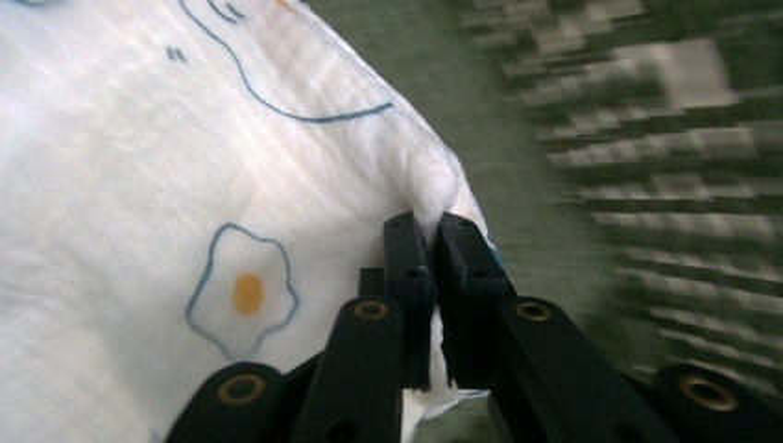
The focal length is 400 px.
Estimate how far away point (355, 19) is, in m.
0.138
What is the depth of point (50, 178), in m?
0.096
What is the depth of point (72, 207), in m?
0.098
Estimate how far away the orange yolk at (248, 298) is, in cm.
12.0
